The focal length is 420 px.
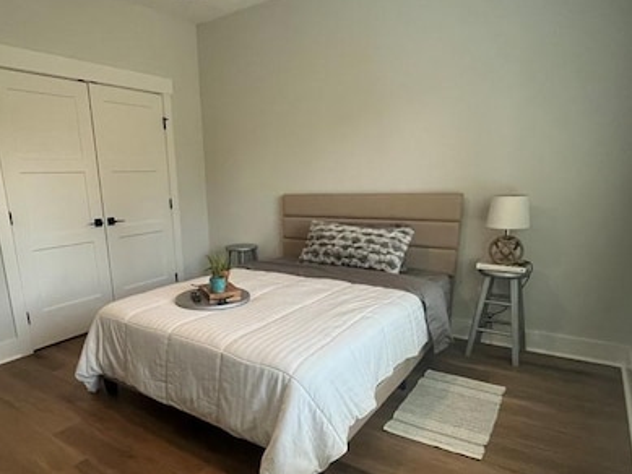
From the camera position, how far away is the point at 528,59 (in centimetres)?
308

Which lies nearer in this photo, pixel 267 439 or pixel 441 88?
pixel 267 439

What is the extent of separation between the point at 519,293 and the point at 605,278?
0.53 meters

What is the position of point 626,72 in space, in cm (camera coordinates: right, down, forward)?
(176, -93, 286)

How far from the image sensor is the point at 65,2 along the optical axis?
3.22 meters

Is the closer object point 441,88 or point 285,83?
point 441,88

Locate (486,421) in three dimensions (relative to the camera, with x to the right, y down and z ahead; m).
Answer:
(0.89, 0.99, 2.31)

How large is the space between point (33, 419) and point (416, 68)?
3.47 metres

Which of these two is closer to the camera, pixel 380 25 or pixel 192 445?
pixel 192 445

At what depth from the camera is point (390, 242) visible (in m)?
3.24

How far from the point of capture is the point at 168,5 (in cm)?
386

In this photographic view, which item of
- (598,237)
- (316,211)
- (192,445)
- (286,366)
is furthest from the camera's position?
(316,211)

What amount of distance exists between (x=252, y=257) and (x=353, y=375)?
8.84 ft

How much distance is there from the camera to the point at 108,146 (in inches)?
140

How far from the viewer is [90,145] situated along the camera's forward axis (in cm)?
342

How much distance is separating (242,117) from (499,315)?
2.87m

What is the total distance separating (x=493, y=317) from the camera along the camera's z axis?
3.26 metres

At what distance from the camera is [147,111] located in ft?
12.8

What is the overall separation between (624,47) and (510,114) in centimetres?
62

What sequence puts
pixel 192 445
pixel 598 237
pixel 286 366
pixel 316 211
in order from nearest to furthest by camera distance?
pixel 286 366
pixel 192 445
pixel 598 237
pixel 316 211

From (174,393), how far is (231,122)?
3048 mm

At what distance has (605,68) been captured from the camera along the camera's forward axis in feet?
9.53

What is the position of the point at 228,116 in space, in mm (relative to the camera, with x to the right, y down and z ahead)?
(-914, -1188, 4326)
